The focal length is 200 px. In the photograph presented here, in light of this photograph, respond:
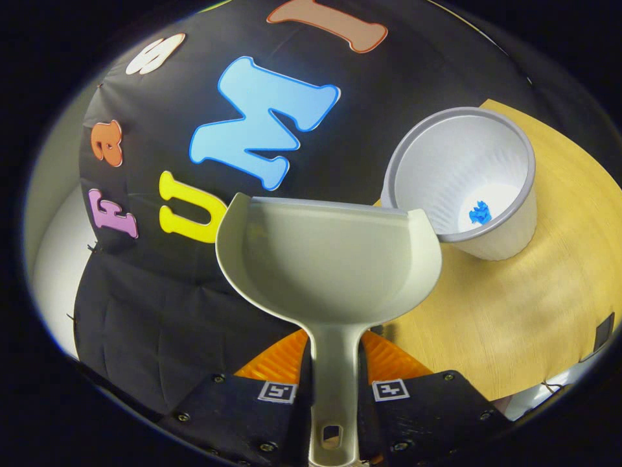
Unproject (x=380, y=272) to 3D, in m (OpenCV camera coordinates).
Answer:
(0.059, 0.038, 0.159)

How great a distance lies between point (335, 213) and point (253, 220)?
0.081 metres

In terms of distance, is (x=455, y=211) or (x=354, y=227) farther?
(x=455, y=211)

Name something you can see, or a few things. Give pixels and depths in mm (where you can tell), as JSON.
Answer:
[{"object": "grey dustpan", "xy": [330, 259], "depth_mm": 166}, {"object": "bin", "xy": [463, 172]}]

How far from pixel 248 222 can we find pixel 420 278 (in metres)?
0.170

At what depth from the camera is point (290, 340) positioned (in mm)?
112

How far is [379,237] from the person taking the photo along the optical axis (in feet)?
0.566

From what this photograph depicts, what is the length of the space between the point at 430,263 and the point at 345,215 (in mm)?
93

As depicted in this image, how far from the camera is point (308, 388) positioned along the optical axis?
63mm

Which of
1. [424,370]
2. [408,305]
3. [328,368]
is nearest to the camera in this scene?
[424,370]

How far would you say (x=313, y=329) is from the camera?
0.369ft

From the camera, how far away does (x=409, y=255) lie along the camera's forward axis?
164 mm

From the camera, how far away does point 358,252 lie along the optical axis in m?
0.168

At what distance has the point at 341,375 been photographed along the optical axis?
0.263ft

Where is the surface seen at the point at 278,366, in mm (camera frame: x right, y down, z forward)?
(-20, 81, 81)

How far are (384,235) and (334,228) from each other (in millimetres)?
48

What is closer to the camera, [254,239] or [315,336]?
[315,336]

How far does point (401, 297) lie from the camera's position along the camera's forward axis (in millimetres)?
143
